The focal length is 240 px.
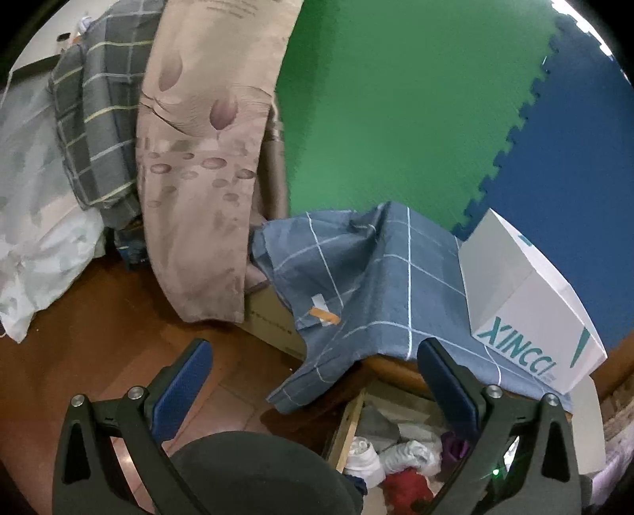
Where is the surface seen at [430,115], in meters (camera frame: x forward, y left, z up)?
(0.431, -0.262, 0.355)

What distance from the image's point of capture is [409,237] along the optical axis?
373 millimetres

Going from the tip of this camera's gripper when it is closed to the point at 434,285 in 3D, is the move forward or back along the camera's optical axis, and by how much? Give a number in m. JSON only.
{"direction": "forward", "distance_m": 0.159}

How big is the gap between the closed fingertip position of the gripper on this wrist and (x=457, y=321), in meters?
0.209

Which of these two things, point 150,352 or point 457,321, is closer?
point 457,321

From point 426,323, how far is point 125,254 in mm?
843

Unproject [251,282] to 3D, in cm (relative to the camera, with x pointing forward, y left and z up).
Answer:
(54.9, 15.1, -2.9)

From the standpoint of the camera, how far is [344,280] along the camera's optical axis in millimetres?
498

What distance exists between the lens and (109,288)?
57.5 cm

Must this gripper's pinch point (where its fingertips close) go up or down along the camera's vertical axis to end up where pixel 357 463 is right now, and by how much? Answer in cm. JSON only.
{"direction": "down", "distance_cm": 22.3}

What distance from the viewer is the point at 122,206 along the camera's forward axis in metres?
0.465

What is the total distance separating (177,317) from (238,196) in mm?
412

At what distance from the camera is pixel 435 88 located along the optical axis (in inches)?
15.20

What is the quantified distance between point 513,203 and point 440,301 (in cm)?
44.7

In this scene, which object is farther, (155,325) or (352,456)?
(155,325)

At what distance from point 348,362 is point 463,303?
0.624 ft

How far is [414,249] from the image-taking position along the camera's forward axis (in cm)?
34.6

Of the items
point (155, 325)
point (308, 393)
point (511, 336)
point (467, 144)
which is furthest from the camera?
point (155, 325)

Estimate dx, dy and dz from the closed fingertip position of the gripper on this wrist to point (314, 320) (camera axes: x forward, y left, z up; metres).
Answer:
(0.386, 0.004, -0.074)

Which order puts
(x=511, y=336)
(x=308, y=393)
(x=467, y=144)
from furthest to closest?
1. (x=467, y=144)
2. (x=308, y=393)
3. (x=511, y=336)

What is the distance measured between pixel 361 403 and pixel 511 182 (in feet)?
1.949

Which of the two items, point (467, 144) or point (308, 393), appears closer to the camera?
point (308, 393)

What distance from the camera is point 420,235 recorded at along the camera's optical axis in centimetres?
39.6

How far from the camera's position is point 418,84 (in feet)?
1.304

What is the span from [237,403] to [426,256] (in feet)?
1.799

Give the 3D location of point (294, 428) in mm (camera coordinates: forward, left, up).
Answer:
(524, 57, -401)

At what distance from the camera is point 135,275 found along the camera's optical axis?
65.9 centimetres
